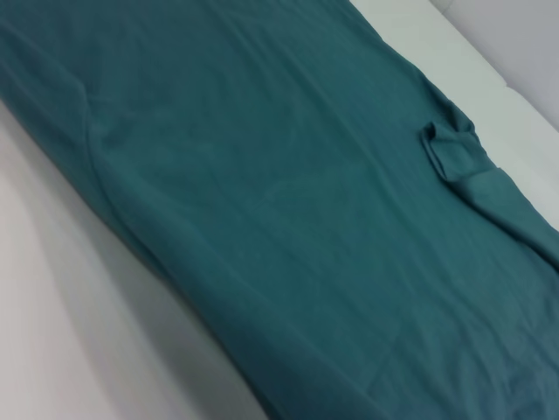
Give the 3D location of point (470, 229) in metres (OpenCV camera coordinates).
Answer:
(0.164, 0.013, 0.447)

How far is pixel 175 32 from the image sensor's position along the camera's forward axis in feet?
1.314

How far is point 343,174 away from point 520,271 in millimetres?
177

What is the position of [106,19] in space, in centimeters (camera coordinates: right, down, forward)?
(-11.2, -13.1, 36.2)

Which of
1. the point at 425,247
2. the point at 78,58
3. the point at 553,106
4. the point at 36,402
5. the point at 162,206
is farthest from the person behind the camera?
the point at 553,106

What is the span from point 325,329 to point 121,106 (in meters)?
0.171

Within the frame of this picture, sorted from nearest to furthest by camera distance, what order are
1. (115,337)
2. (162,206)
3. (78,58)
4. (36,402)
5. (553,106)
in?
(36,402) → (115,337) → (162,206) → (78,58) → (553,106)

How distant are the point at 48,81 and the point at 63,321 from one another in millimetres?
141

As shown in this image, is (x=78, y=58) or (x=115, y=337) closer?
(x=115, y=337)

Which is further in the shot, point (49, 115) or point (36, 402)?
point (49, 115)

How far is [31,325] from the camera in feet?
0.687

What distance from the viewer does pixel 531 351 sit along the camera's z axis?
1.229 feet

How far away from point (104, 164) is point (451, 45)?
2.421 ft

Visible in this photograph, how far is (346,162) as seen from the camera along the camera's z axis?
0.410 metres

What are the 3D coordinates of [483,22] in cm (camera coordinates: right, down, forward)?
(36.6, -33.4, 93.8)

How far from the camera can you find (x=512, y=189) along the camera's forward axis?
0.510m

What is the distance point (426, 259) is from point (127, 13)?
275 millimetres

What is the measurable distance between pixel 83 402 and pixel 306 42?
415 mm

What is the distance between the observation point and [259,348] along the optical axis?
244 millimetres

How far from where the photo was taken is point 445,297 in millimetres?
360

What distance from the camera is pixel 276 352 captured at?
0.807 ft

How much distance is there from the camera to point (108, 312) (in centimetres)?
23.1

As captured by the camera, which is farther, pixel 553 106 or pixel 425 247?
pixel 553 106
